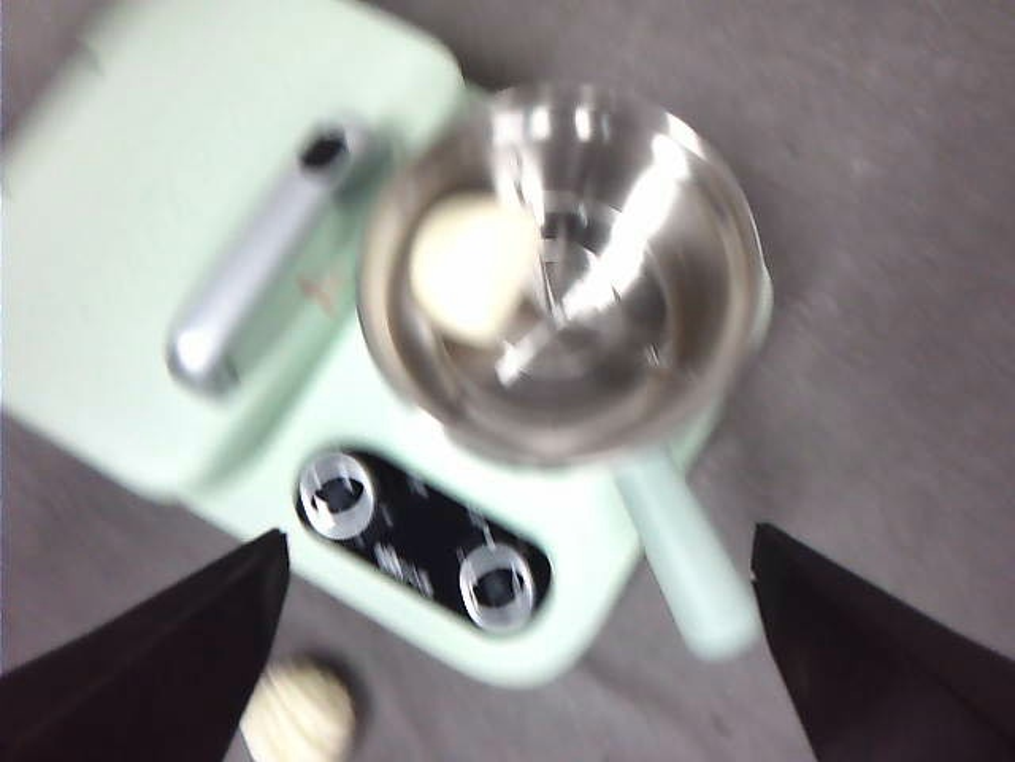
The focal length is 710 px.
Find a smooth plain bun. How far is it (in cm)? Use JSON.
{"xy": [473, 267], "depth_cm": 29.2}
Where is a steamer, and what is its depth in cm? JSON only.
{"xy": [563, 270], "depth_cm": 31.2}
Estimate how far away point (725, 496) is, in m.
0.400
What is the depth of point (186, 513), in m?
0.399
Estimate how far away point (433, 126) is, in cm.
33.5
